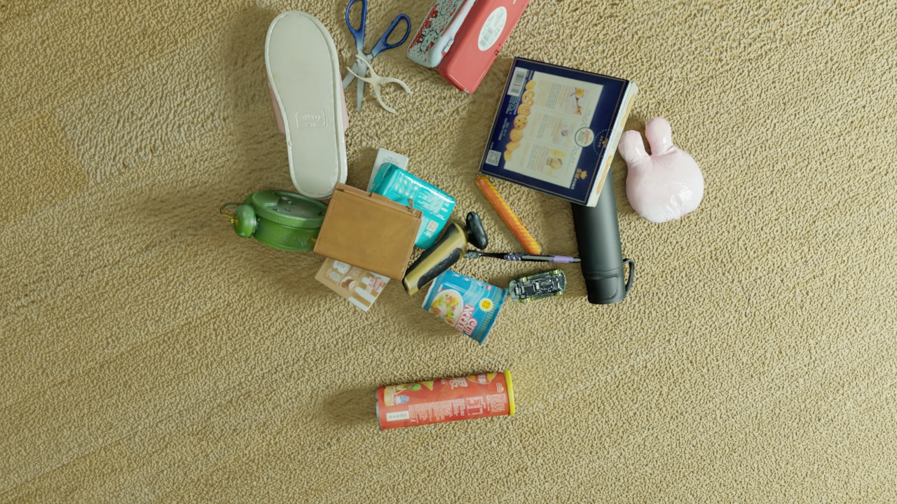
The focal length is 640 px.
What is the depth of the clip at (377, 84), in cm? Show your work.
Edges: (359, 54), (408, 94)
Real span across the view ≈ 9.3 cm
Apparent span = √((408 - 359)² + (94 - 54)²) = 63 px
Depth = focal length · real span / apparent span = 640 · 9.3 / 63 = 94.5 cm
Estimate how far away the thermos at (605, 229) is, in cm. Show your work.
Edges: (604, 181), (629, 291)
Real span across the view ≈ 17.3 cm
Apparent span = √((629 - 604)² + (291 - 181)²) = 113 px
Depth = focal length · real span / apparent span = 640 · 17.3 / 113 = 98.0 cm
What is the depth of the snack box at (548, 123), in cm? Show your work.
Edges: (577, 69), (538, 191)
Real span across the view ≈ 18.6 cm
Apparent span = √((577 - 538)² + (191 - 69)²) = 128 px
Depth = focal length · real span / apparent span = 640 · 18.6 / 128 = 93.0 cm
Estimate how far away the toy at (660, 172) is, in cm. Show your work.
Edges: (629, 130), (674, 220)
Real span across the view ≈ 15.4 cm
Apparent span = √((674 - 629)² + (220 - 130)²) = 101 px
Depth = focal length · real span / apparent span = 640 · 15.4 / 101 = 97.6 cm
